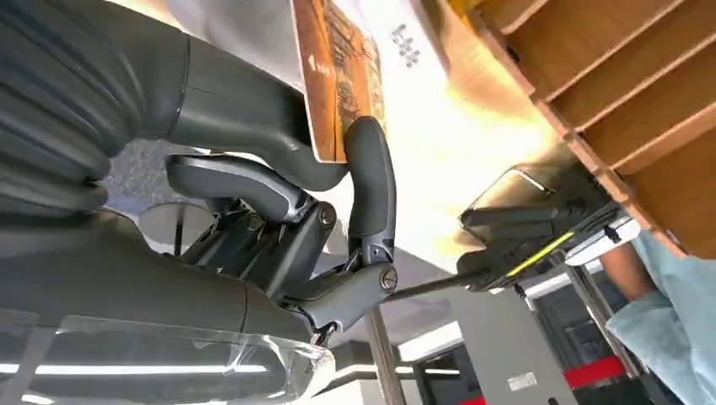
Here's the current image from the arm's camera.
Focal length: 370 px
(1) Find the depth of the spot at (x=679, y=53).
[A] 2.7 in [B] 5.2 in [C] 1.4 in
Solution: [B]
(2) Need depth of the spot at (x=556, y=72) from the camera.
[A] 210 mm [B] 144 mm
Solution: [B]
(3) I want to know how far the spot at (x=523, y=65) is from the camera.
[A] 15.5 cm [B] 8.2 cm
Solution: [A]
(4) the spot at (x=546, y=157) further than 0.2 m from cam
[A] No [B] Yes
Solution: [B]
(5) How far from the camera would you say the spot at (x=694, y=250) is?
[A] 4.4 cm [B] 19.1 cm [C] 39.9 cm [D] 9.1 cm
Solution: [B]
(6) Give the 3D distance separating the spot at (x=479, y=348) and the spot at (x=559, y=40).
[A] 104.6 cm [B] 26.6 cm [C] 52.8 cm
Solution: [A]
